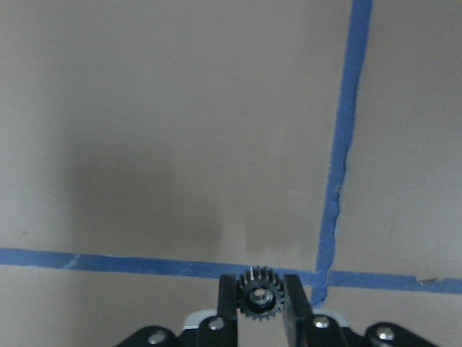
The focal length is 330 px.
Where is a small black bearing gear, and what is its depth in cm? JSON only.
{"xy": [260, 289], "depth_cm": 15.8}
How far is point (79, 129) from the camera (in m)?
0.20
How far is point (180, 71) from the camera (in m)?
0.19
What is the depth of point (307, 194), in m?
0.21
